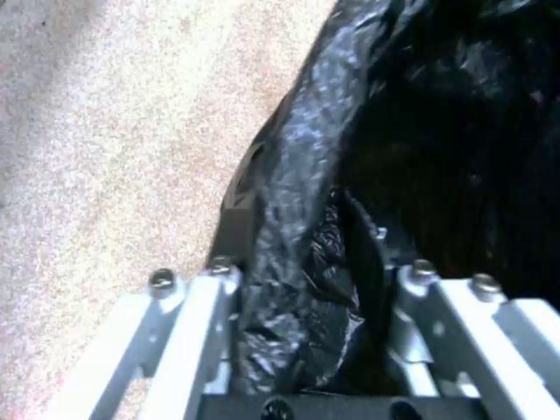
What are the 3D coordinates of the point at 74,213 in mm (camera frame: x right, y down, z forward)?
(-223, 3, 306)

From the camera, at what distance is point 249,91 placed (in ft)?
1.190

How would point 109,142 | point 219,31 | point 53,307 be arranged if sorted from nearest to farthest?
point 53,307, point 109,142, point 219,31

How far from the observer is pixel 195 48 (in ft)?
1.173

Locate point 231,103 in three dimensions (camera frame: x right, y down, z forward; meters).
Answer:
(-0.061, -0.100, 0.357)

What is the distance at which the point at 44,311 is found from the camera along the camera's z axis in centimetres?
28.8

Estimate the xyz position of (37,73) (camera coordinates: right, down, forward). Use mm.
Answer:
(-272, -115, 316)

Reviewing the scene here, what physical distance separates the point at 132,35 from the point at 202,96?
3.95 inches

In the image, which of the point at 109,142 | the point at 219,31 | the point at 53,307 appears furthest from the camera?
the point at 219,31

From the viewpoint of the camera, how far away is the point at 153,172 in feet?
1.080

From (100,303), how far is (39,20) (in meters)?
0.252

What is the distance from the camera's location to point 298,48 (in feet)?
1.251

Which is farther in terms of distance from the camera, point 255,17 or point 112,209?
point 255,17

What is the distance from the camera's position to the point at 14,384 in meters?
0.273

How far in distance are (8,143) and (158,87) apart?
0.159 m

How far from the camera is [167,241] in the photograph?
1.055 ft

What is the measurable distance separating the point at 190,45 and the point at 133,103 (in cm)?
8.9

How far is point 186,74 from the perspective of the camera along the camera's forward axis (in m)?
0.352

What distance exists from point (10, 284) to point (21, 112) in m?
0.138

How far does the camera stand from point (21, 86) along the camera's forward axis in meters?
0.311

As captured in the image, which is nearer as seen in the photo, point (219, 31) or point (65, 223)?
point (65, 223)

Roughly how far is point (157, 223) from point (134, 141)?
7.7 cm

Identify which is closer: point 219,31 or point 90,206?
point 90,206
